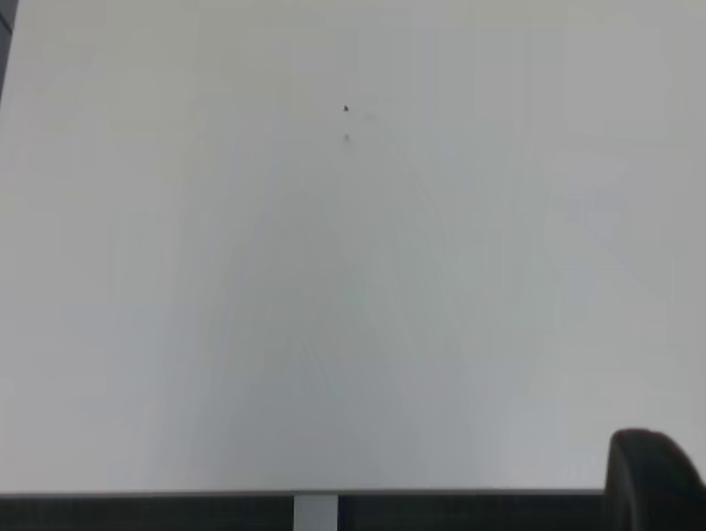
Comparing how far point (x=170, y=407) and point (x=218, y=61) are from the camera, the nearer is point (x=170, y=407).
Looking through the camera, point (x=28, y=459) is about 47.5 centimetres away.
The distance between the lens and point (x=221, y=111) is 55.0 centimetres.
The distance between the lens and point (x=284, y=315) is 49.5 centimetres.
